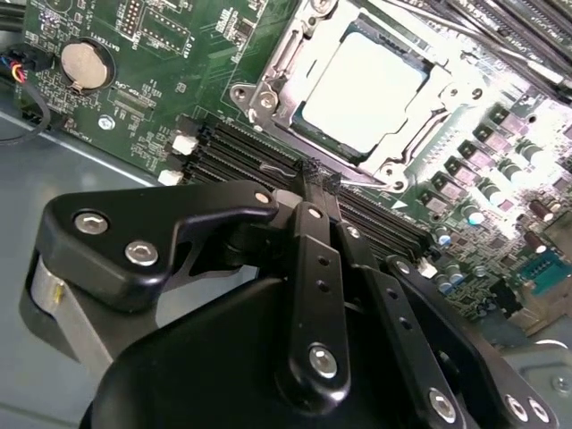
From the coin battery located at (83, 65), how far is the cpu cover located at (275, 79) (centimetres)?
8.6 cm
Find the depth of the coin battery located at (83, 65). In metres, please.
0.156 m
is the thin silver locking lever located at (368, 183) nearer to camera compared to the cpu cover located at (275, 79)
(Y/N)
N
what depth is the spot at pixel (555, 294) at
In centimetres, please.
20.3 cm
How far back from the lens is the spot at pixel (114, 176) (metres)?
0.179 m
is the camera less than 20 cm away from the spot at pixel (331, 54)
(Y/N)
Y
